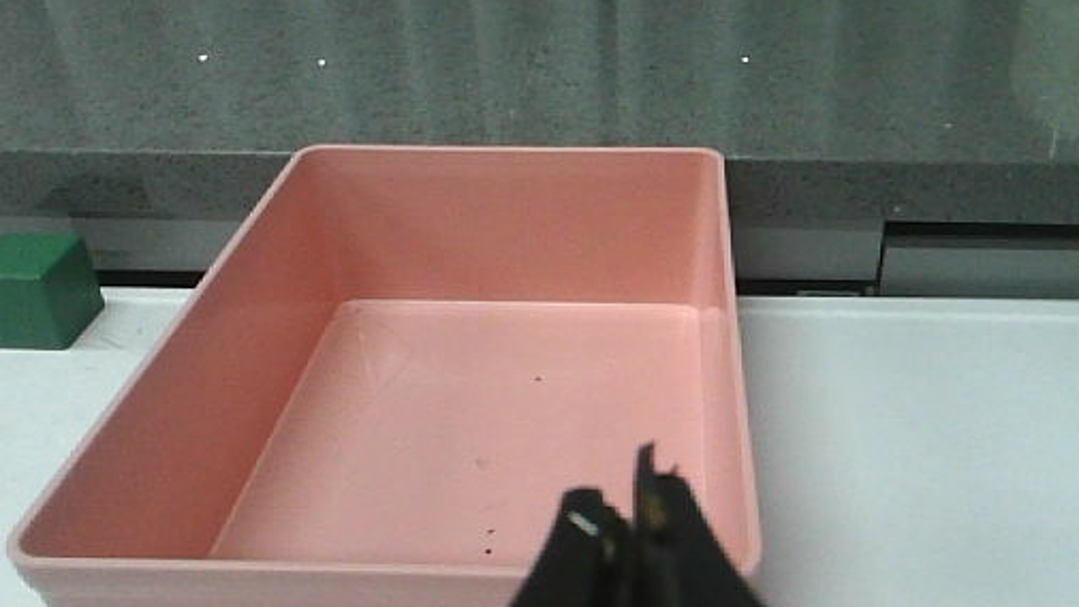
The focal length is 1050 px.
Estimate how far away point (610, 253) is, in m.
0.616
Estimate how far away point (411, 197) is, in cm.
60.2
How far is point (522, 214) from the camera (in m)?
0.605
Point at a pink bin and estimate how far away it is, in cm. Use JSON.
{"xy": [436, 338], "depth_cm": 60.5}
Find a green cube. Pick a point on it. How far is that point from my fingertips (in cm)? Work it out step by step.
Where the fingertips would meet: pixel (635, 565), depth: about 11.7 cm
Green cube: pixel (33, 296), depth: about 58.7 cm
Forward = object depth - fingertip depth = 58.7 - 11.7 = 47.0 cm
Right of the fingertips: about -32.1 cm
Down from the fingertips: about -2.1 cm
Distance = sqrt(forward^2 + right^2 + down^2) = sqrt(47.0^2 + (-32.1)^2 + (-2.1)^2) = 57.0 cm
